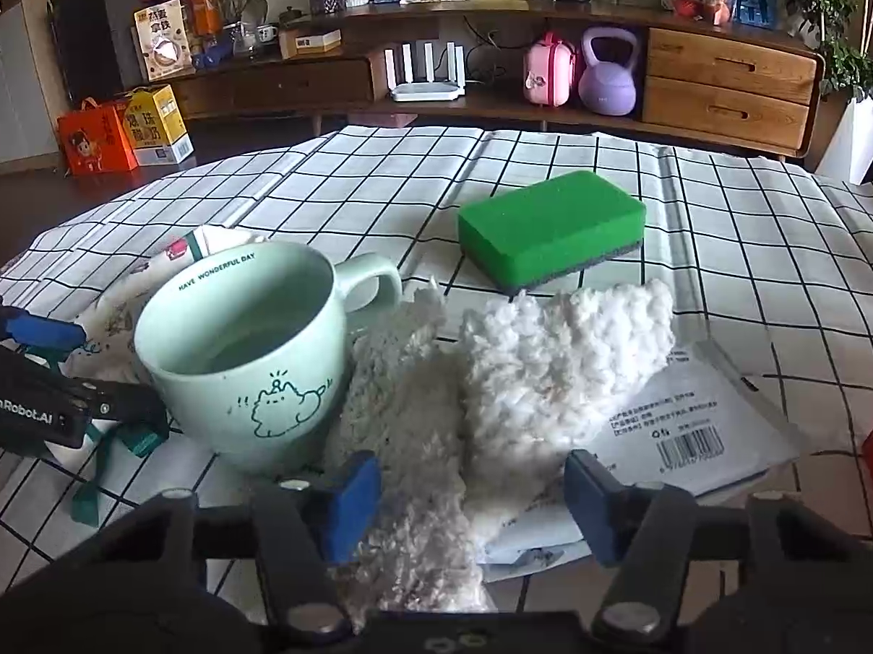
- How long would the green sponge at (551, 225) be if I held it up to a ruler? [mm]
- About 113 millimeters, I think.
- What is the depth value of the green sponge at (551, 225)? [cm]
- 30.1 centimeters from the camera.
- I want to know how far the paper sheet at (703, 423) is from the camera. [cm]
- Close to 16.3 centimeters.
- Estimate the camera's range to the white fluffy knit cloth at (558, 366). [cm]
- 15.6 centimeters or so.
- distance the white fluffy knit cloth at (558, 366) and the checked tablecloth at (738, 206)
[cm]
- It comes to 30.6 centimeters.
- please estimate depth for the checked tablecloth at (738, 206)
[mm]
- About 377 millimeters from the camera.
